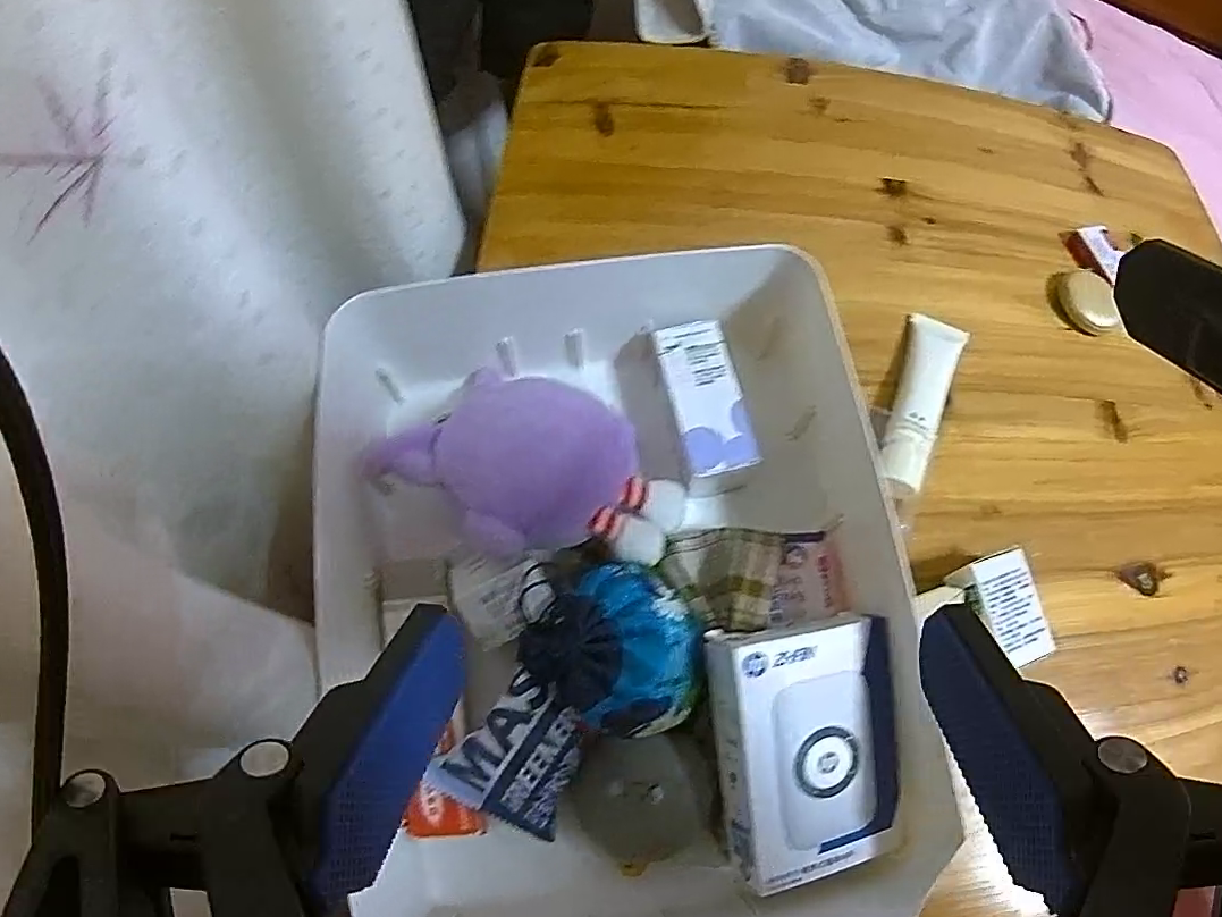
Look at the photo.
Suppose the image is cut in two down the middle and only the right piece is saved. Is the white HP box seen at <809, 762> in the saved piece?
yes
In a per-half count of items, which half's total, right or left, does the white bin seen at <866, 467> add to?
right
Is the left half of the image free of the white HP box seen at <809, 762>?
yes
With y pointing up, when moving the mouse from the purple plush seen at <525, 467> to the grey plush seen at <645, 807>, is the vertical offset negative or positive?
negative
